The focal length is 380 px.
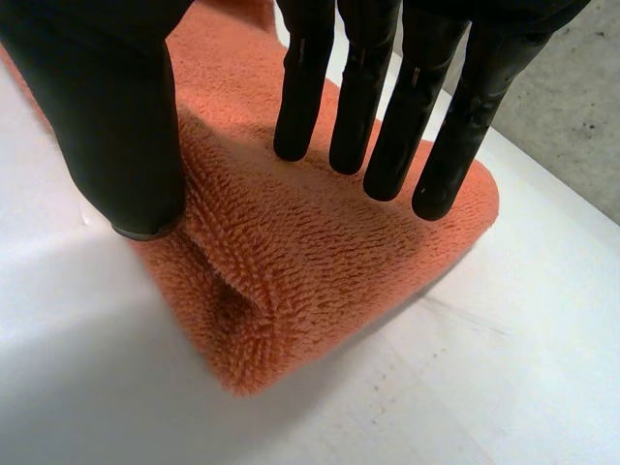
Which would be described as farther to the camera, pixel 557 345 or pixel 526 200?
pixel 526 200

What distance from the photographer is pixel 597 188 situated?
0.534m

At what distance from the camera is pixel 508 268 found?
0.241m

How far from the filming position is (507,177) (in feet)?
1.325

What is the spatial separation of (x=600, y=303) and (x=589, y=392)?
11.4 cm

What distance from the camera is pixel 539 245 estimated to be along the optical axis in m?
0.298

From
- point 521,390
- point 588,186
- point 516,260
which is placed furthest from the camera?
point 588,186

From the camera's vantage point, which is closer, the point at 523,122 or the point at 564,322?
the point at 564,322

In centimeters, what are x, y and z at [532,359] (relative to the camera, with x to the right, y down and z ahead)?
(11.1, 6.5, 18.7)

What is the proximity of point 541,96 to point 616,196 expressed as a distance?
0.175 metres

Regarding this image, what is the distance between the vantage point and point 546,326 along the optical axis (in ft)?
0.700

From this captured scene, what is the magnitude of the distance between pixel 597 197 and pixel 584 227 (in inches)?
6.67

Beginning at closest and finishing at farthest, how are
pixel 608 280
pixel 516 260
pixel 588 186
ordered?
pixel 516 260 < pixel 608 280 < pixel 588 186

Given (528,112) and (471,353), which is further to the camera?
(528,112)

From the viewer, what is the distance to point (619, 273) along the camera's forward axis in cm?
34.9

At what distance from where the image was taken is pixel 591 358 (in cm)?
21.2

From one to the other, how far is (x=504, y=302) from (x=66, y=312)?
0.680 ft

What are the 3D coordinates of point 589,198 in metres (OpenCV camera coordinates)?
(0.406, -0.045, 0.542)

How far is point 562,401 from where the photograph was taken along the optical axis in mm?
175

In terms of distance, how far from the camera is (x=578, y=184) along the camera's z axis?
1.795 feet

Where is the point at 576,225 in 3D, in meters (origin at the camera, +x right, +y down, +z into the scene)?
(0.288, -0.004, 0.403)

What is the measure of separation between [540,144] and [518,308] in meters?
0.456

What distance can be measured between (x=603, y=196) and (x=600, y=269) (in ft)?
0.892
